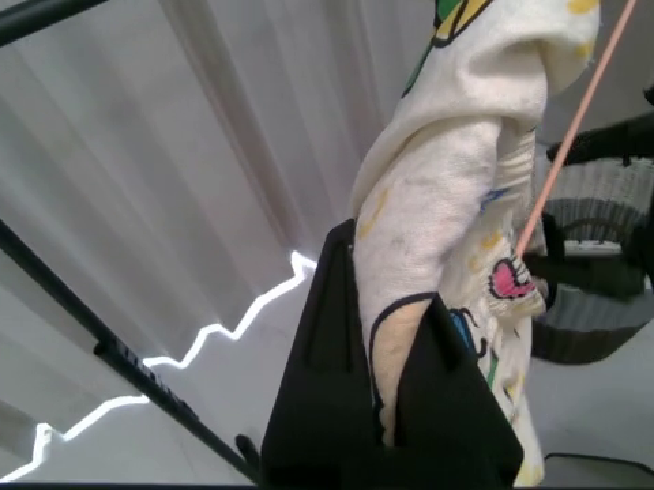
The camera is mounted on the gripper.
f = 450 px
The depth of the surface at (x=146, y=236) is 104.3 cm.
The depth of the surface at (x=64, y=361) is 108.5 cm.
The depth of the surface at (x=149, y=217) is 102.2 cm.
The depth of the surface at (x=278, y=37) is 101.4 cm.
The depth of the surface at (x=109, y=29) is 75.8 cm.
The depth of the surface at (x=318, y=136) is 125.2 cm.
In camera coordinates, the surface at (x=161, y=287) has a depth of 115.8 cm.
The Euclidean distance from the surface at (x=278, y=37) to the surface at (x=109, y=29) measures 38.2 cm.
